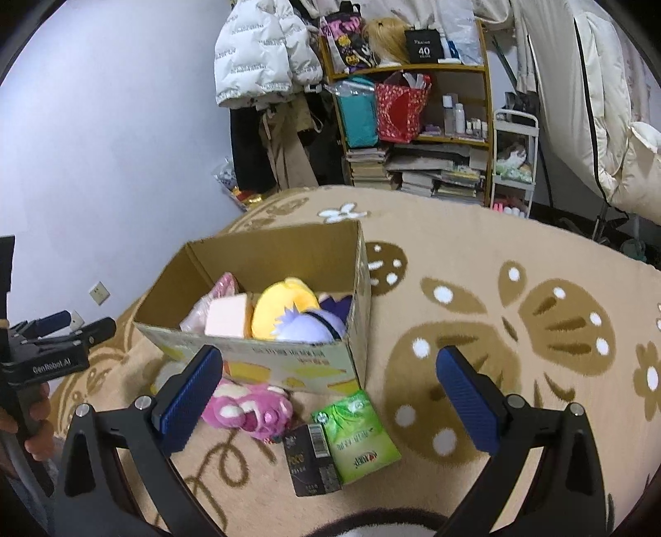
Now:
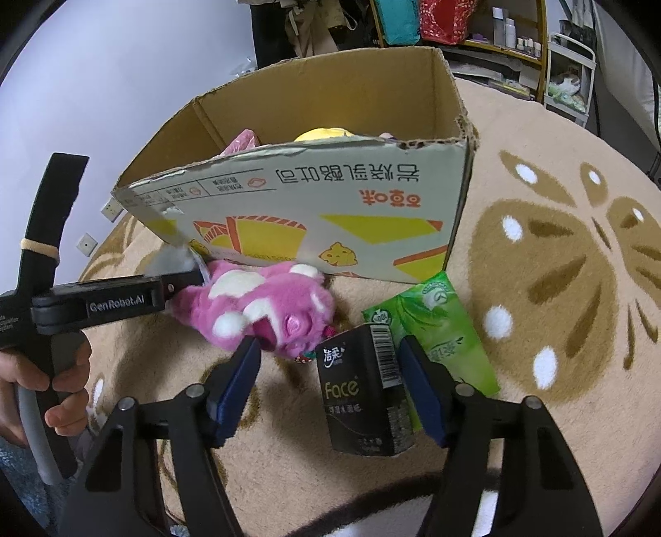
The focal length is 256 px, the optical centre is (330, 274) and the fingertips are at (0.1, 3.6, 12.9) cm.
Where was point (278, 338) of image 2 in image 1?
[259, 423]
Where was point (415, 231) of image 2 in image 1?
[332, 373]
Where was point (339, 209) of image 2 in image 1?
[287, 364]
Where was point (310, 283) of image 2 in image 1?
[279, 396]
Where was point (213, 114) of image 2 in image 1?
[201, 257]
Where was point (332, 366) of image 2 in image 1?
[290, 446]
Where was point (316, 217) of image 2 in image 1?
[276, 366]
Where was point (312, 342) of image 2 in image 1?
[278, 429]
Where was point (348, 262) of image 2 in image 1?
[300, 385]
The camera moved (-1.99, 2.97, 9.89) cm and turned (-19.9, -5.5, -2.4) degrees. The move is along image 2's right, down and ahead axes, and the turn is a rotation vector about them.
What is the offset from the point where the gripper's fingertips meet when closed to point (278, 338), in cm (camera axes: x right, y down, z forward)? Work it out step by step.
In image 1: (259, 423)
Lens distortion: too large to triangulate
Depth by eye ≈ 13.0 cm
Right of the camera ≈ -2.7 cm
Down from the camera ≈ 3.4 cm
Offset = (right, down, depth) - fingertips = (-2.7, 3.4, 13.0) - (0.1, 3.6, 12.9) = (-2.8, -0.2, 0.1) cm
Between the fingers? maybe
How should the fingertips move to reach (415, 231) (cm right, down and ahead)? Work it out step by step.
In image 1: (332, 373)
Lens distortion: small
Without the rotation = (332, 373) rotated by (19.9, 5.5, 2.4) degrees = (354, 280)
Disparity in x = 354 - 415 = -61 px
Pixels from centre = 354 - 330 = 24 px
Depth = (focal length * move right - pixels from centre * move ahead) / disparity = (256 * (-1.99) - 24 * 9.89) / (-61) = (-509.44 - 237.36) / (-61) = -746.8 / (-61) = 12.2 cm
Right of the camera ≈ 4.3 cm
Down from the camera ≈ -2.1 cm
Offset = (right, down, depth) - fingertips = (4.3, -2.1, 12.2) - (0.1, 3.6, 12.9) = (4.2, -5.7, -0.7) cm
Between the fingers? no
